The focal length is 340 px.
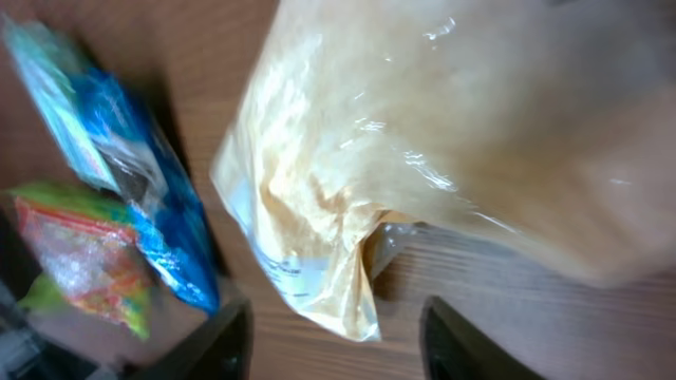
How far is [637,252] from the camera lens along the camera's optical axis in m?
0.132

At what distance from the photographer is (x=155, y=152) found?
212 mm

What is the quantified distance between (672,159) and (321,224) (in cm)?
13.4

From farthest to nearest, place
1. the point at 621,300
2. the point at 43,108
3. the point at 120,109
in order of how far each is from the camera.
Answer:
the point at 43,108 > the point at 120,109 > the point at 621,300

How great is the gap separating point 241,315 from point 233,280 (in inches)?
7.92

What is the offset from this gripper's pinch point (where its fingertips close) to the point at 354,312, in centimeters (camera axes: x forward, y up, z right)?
(8.2, -2.9, 1.0)

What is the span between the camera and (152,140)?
209 millimetres

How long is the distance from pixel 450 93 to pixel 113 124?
0.586ft

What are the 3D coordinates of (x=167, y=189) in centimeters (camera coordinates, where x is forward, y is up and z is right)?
(22.7, -0.1, -11.1)

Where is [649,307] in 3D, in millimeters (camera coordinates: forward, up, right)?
(139, -49, 129)

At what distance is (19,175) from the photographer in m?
0.392

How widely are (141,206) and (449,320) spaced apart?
209 millimetres

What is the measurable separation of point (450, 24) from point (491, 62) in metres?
0.021

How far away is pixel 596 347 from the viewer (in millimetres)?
158

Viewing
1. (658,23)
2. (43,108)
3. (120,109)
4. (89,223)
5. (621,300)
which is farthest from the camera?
(89,223)

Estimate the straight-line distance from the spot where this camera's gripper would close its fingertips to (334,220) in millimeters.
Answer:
71

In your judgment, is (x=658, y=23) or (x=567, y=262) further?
(x=567, y=262)

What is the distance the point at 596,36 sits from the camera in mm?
109

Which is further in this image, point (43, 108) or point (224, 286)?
point (224, 286)

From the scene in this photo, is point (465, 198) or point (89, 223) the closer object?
point (465, 198)

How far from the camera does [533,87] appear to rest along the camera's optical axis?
0.123m

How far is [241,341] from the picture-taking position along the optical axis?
91mm

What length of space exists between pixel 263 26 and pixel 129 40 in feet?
0.343

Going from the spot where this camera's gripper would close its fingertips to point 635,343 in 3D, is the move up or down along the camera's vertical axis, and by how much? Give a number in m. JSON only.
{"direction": "down", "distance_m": 0.033}

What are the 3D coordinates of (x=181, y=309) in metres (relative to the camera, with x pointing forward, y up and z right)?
(0.353, -0.126, -0.159)

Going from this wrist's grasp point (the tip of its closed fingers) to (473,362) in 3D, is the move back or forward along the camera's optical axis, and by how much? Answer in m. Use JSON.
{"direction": "back", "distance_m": 0.033}

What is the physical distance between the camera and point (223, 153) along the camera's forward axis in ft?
0.709
